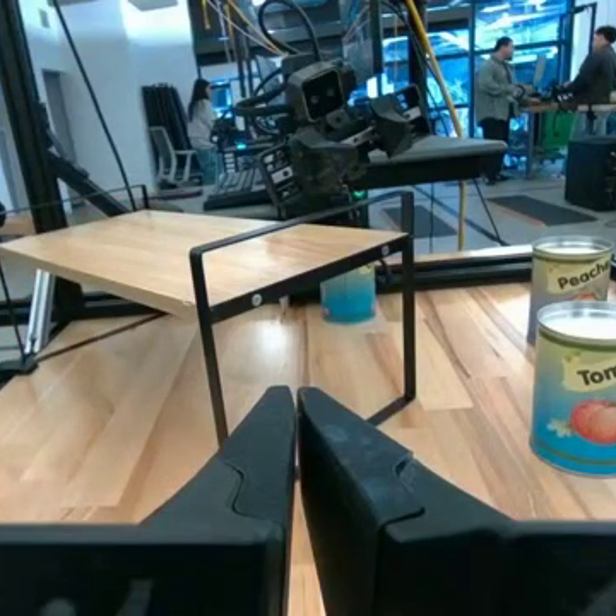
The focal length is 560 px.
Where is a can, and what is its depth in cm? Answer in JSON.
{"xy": [596, 334], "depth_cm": 34.2}
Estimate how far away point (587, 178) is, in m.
4.763
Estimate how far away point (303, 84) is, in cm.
55.7
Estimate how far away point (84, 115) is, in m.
5.088
